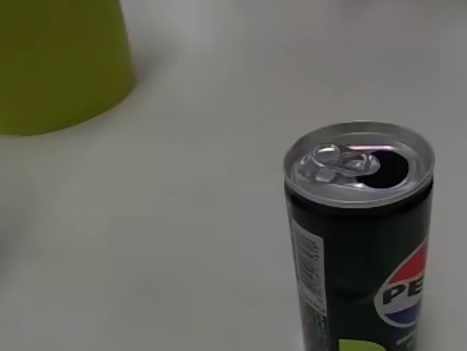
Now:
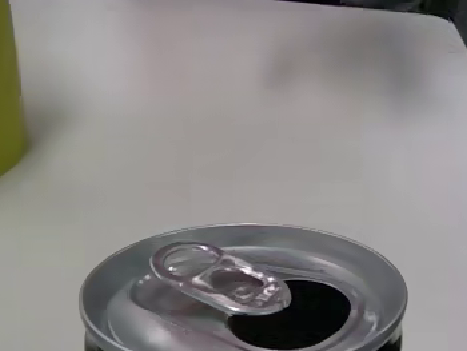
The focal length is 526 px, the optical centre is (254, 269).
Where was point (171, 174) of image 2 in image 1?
[257, 86]
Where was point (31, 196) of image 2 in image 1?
[140, 117]
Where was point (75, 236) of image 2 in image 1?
[177, 139]
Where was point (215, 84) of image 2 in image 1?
[295, 14]
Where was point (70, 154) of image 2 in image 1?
[170, 83]
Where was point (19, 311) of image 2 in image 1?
[136, 193]
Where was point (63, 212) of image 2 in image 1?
[167, 124]
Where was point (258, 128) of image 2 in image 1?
[336, 42]
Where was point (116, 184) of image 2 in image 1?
[210, 100]
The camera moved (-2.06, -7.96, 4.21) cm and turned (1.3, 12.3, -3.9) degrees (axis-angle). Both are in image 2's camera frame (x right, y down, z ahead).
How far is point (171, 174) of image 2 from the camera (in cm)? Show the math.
Same point in image 1: (257, 86)
Lens distortion: small
With the camera's turn undone = (257, 86) rotated by (-1.3, -12.3, 3.9) degrees = (155, 93)
Parallax in y = 93 − 174 = -81 px
Pixels from centre = 93 − 269 = -176 px
Depth = (focal length × move down − pixels from centre × move ahead) / parallax = (526 × (-7.96) − (-176) × 4.21) / (-81) = (-4186.96 − (-740.96)) / (-81) = -3446 / (-81) = 42.5 cm
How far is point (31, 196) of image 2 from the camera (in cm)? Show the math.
Same point in image 1: (140, 117)
Lens distortion: small
With the camera's turn undone = (140, 117) rotated by (-1.3, -12.3, 3.9) degrees = (27, 108)
Parallax in y = 108 − 196 = -88 px
Pixels from centre = 108 − 269 = -161 px
Depth = (focal length × move down − pixels from centre × move ahead) / parallax = (526 × (-7.96) − (-161) × 4.21) / (-88) = (-4186.96 − (-677.81)) / (-88) = -3509.15 / (-88) = 39.9 cm
